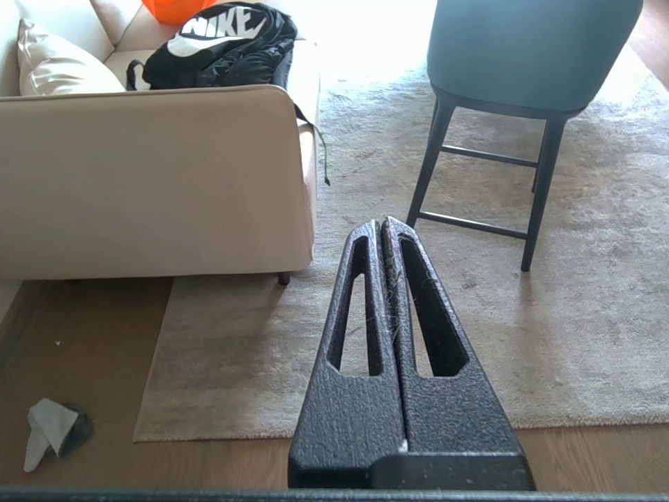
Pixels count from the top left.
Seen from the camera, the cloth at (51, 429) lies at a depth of 103.9 centimetres.
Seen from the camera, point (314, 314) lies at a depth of 126.0 centimetres.
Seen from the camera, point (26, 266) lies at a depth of 115.4 centimetres.
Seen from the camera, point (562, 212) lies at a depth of 147.1 centimetres.
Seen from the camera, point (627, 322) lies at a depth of 120.1 centimetres.
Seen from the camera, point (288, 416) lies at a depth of 108.0 centimetres.
